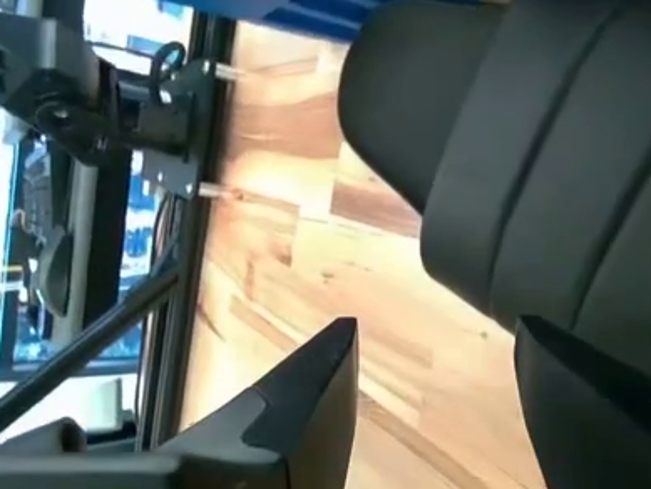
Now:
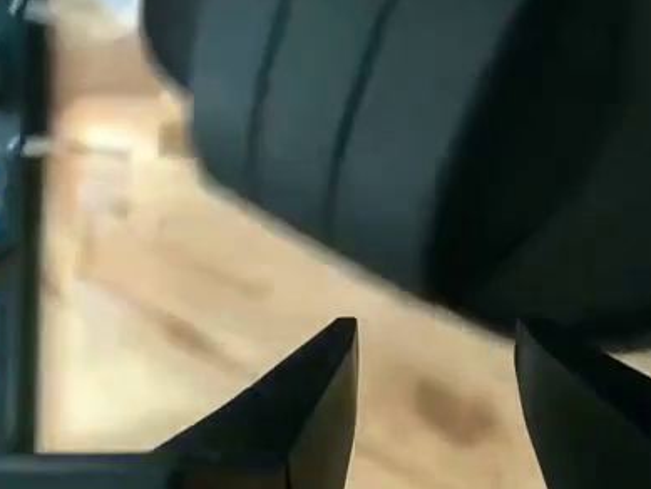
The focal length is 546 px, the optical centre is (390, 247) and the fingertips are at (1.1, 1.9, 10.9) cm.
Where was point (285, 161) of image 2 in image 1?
[530, 271]
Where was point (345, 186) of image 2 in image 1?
[592, 299]
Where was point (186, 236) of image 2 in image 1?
[352, 292]
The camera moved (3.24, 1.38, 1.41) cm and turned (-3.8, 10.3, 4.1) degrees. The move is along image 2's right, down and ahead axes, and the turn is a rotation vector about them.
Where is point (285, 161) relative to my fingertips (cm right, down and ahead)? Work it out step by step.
Same point in image 1: (530, 271)
Lens distortion: small
Corrected for the turn = (530, 271) rotated by (3.8, -10.3, -4.1) degrees = (429, 228)
Parallax in x = 429 - 285 = 144 px
Pixels from centre = 429 - 390 = 39 px
Depth = (focal length * move right - pixels from centre * move ahead) / parallax = (546 * 3.24 - 39 * 1.41) / 144 = (1769.04 - 54.99) / 144 = 1714.05 / 144 = 11.9 cm
Right of the camera = (x - centre x) * depth / focal length = (285 - 390) * 11.9 / 546 = -2.3 cm
Down from the camera = (y - centre y) * depth / focal length = (161 - 247) * 11.9 / 546 = -1.9 cm
Offset = (right, down, depth) - fingertips = (-2.3, -1.9, 11.9) - (1.1, 1.9, 10.9) = (-3.4, -3.8, 1.0) cm
Between the fingers? no
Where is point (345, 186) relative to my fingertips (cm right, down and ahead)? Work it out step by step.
Same point in image 1: (592, 299)
Lens distortion: small
Corrected for the turn = (592, 299) rotated by (3.8, -10.3, -4.1) degrees = (488, 251)
Parallax in x = 488 - 345 = 143 px
Pixels from centre = 488 - 390 = 98 px
Depth = (focal length * move right - pixels from centre * move ahead) / parallax = (546 * 3.24 - 98 * 1.41) / 143 = (1769.04 - 138.18) / 143 = 1630.86 / 143 = 11.4 cm
Right of the camera = (x - centre x) * depth / focal length = (345 - 390) * 11.4 / 546 = -0.9 cm
Down from the camera = (y - centre y) * depth / focal length = (186 - 247) * 11.4 / 546 = -1.3 cm
Offset = (right, down, depth) - fingertips = (-0.9, -1.3, 11.4) - (1.1, 1.9, 10.9) = (-2.0, -3.2, 0.5) cm
Between the fingers? no
